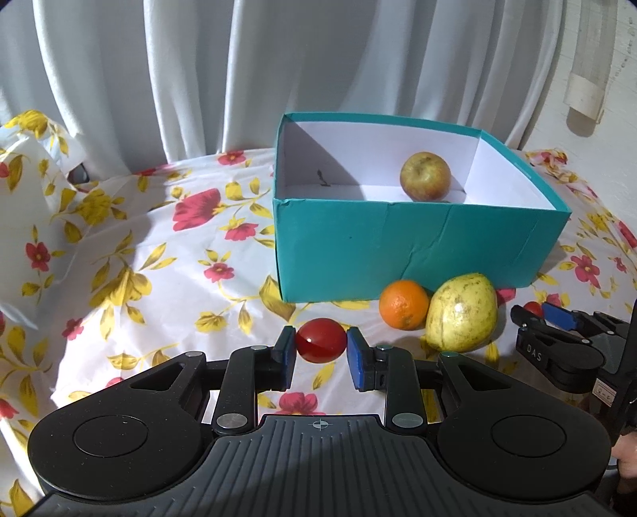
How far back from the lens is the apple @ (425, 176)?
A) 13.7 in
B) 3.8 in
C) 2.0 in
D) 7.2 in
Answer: A) 13.7 in
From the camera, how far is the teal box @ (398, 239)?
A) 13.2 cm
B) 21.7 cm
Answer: B) 21.7 cm
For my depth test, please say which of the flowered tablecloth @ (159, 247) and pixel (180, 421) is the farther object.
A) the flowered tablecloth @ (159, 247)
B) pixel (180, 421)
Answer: A) the flowered tablecloth @ (159, 247)
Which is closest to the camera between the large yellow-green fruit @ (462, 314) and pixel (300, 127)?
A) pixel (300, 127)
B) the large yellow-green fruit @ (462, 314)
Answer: B) the large yellow-green fruit @ (462, 314)
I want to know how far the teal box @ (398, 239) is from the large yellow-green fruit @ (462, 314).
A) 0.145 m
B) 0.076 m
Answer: B) 0.076 m
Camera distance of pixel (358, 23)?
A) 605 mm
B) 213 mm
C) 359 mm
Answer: C) 359 mm
